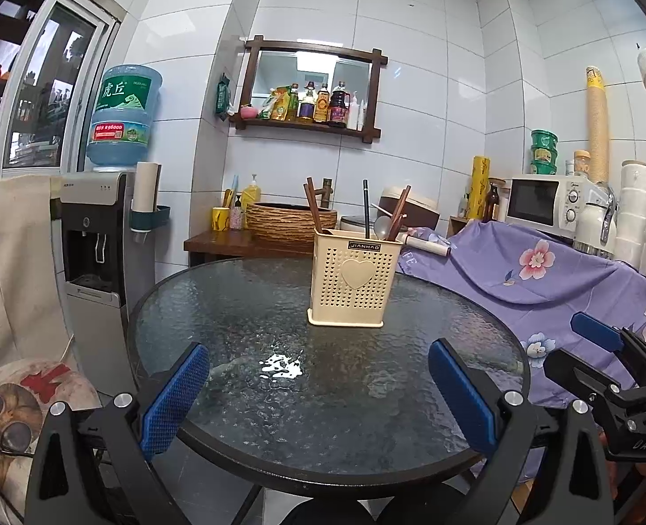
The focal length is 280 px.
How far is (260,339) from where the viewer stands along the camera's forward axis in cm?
39.1

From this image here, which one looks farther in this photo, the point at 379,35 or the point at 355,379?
the point at 379,35

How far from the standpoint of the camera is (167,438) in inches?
2.60

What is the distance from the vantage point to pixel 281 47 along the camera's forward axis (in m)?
1.122

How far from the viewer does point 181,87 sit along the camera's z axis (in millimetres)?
834

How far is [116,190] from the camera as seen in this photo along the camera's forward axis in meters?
0.657

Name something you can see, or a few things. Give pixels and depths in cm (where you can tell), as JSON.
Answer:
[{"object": "dark straight stick", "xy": [366, 206], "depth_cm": 49.9}, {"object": "woven basket", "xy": [284, 222], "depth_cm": 98.5}, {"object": "spoon", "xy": [381, 227]}, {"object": "cream utensil holder", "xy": [352, 285], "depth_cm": 44.5}, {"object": "round glass table", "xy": [248, 311]}, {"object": "microwave", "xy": [543, 199], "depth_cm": 84.3}]

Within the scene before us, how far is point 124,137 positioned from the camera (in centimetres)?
68.3

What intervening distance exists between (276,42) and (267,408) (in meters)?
1.607

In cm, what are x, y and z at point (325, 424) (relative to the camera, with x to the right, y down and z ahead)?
(0.3, 16.4, 24.3)

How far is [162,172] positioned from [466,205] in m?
1.531

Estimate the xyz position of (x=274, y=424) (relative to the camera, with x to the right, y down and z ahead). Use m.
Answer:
(-0.048, 0.161, 0.235)

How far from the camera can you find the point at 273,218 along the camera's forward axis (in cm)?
98.6

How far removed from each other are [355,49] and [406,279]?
1.302 meters

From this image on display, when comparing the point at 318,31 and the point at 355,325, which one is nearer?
the point at 355,325

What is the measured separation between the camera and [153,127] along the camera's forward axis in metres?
0.865

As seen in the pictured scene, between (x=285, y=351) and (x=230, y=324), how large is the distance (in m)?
0.112

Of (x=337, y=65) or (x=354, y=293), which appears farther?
(x=337, y=65)
